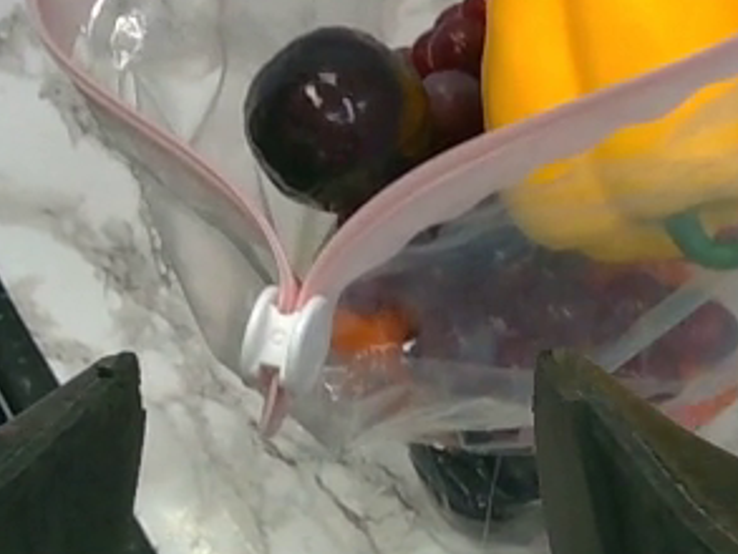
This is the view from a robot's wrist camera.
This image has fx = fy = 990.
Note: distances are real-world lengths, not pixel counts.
the spot at pixel (94, 373) → the spot at pixel (573, 502) length	6.6 cm
the spot at pixel (94, 373) z-depth	13.7 cm
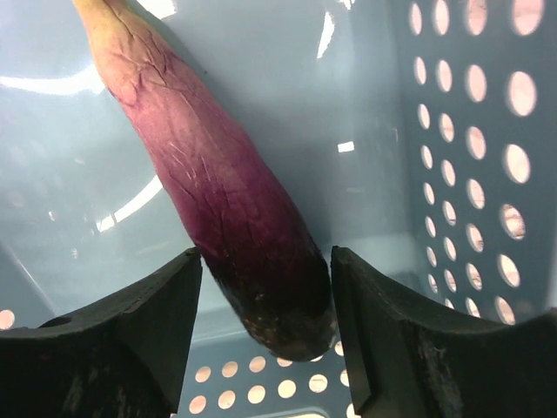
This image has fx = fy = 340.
the spot at pixel (214, 184) → the spot at pixel (248, 225) length	1.7 cm
the spot at pixel (359, 244) z-depth	16.3 cm
